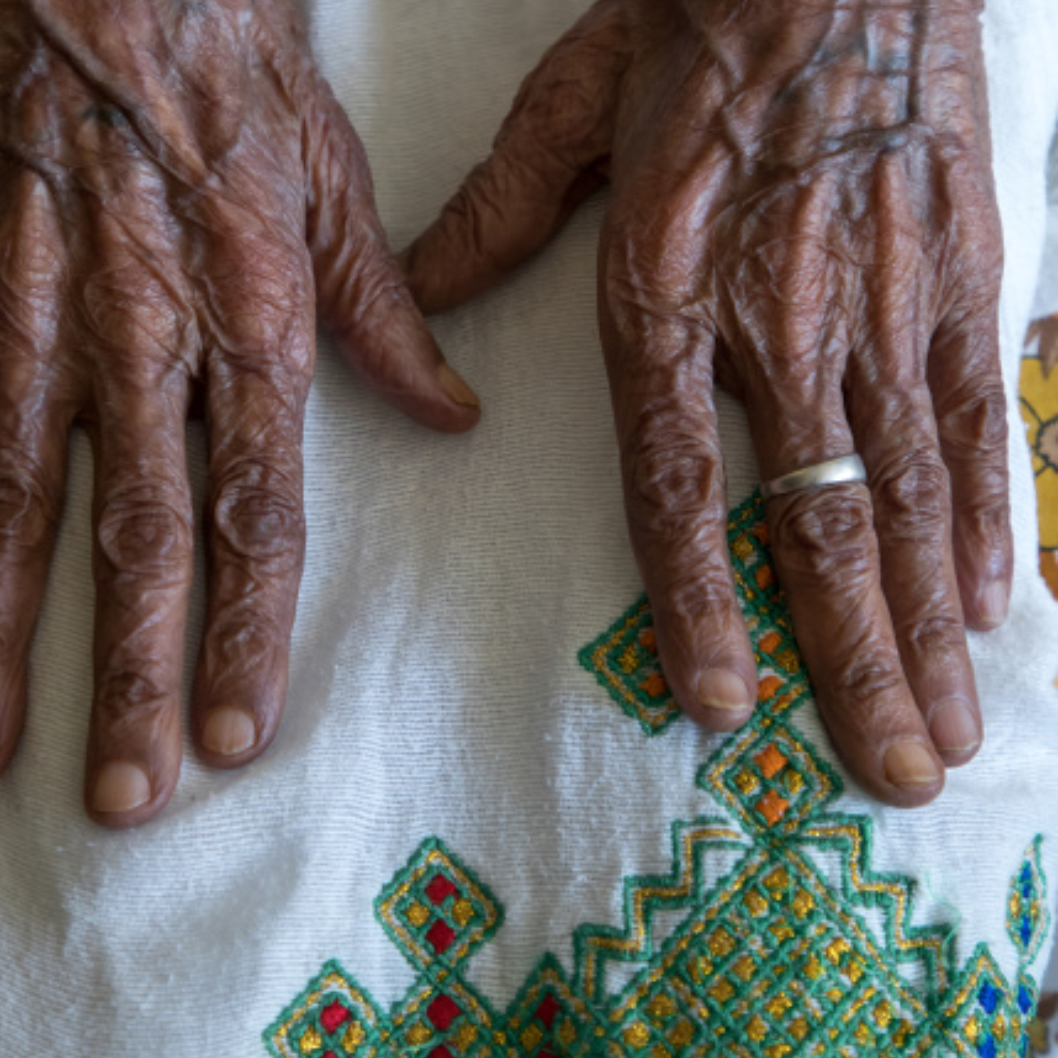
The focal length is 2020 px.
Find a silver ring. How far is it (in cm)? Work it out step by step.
Location: (817, 477)
Opposite edges: (763, 489), (861, 464)
Span in pixels = √((861 − 763)² + (489 − 464)²) = 101 px
True span ≈ 1.9 cm
Distance from the camera = focal length × true span ÷ span in pixels = 2020 × 1.9 ÷ 101 = 38.0 cm
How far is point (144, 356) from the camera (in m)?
0.391
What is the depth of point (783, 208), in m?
0.391
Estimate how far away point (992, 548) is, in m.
0.389
